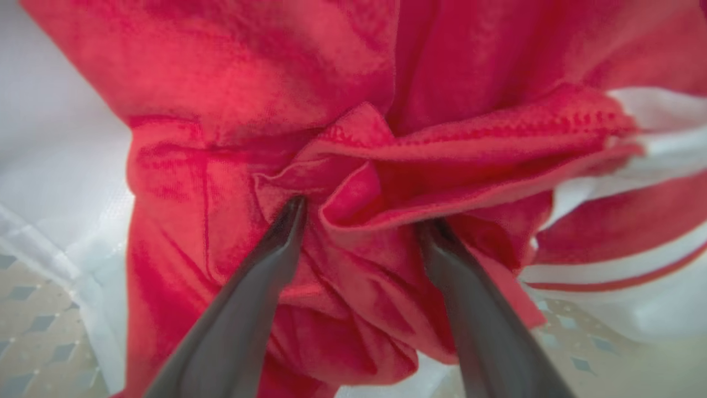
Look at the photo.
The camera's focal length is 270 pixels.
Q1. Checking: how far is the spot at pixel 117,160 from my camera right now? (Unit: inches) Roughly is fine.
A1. 4in.

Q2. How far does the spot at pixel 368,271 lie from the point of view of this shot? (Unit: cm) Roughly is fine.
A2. 10cm.

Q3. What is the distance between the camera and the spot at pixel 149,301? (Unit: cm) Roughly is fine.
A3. 10cm.

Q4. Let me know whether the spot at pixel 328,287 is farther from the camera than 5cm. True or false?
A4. True.

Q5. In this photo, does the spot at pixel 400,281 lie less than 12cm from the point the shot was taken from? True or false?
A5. True.

